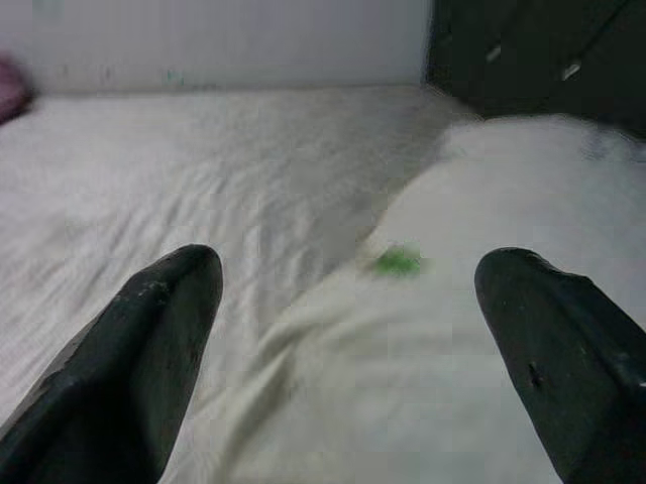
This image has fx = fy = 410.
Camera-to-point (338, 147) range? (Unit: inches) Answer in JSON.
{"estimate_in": 35.8}
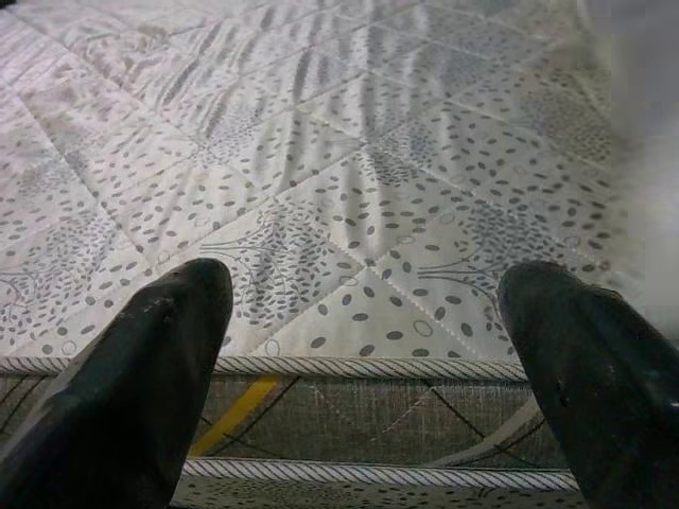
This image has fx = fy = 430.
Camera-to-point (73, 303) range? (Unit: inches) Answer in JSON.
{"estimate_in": 10.9}
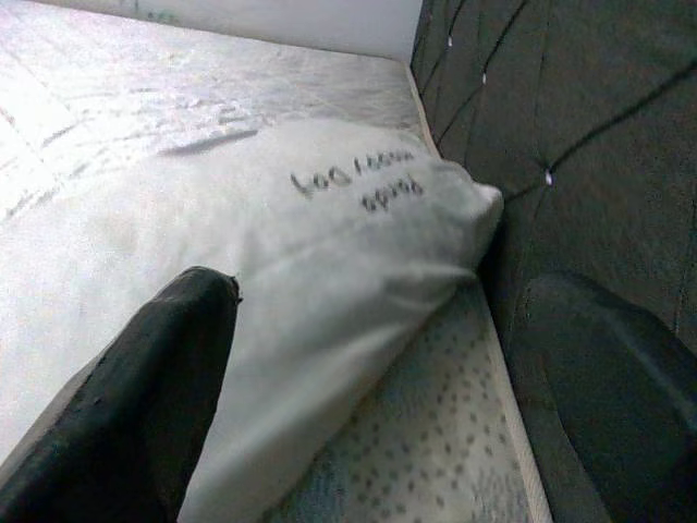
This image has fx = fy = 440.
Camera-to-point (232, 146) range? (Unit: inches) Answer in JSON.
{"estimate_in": 17.3}
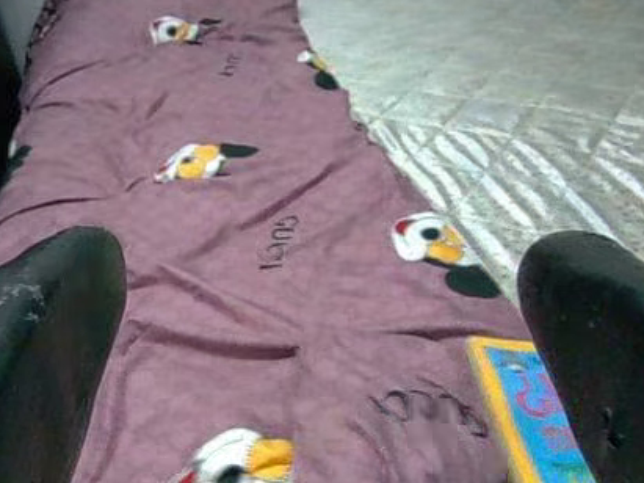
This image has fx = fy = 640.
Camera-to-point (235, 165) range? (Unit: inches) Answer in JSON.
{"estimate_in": 30.2}
